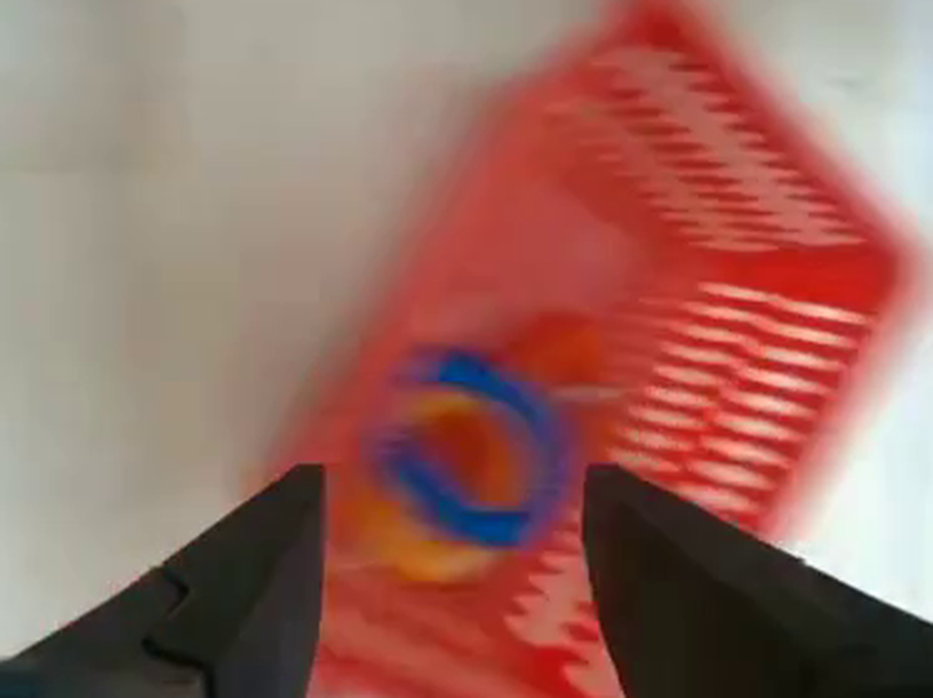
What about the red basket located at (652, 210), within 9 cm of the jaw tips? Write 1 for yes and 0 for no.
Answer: 0
